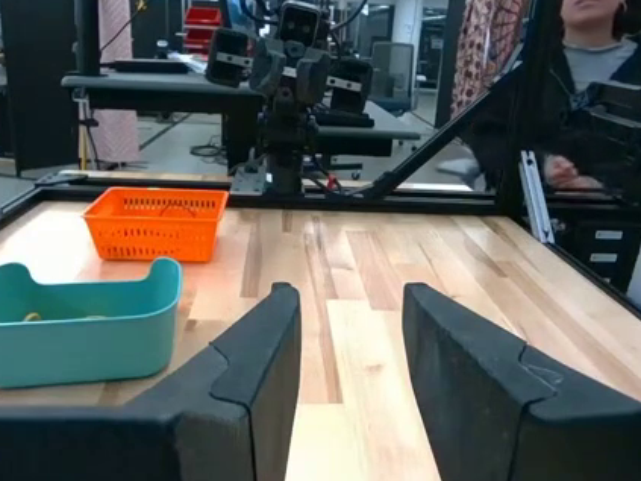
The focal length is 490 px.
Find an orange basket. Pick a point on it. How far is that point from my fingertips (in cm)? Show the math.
Where the fingertips would meet: pixel (354, 303), depth ≈ 11.0 cm
Orange basket: pixel (150, 222), depth ≈ 53.7 cm
Forward = object depth - fingertip depth = 53.7 - 11.0 = 42.7 cm
Right of the fingertips ≈ -18.3 cm
Down from the fingertips ≈ -1.4 cm
Distance = √(forward² + right² + down²) = √(42.7² + (-18.3)² + (-1.4)²) = 46.5 cm
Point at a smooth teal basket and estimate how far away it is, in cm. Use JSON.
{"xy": [97, 339], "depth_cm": 33.3}
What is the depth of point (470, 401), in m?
0.072
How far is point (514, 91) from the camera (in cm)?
73.2
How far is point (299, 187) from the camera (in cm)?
77.5
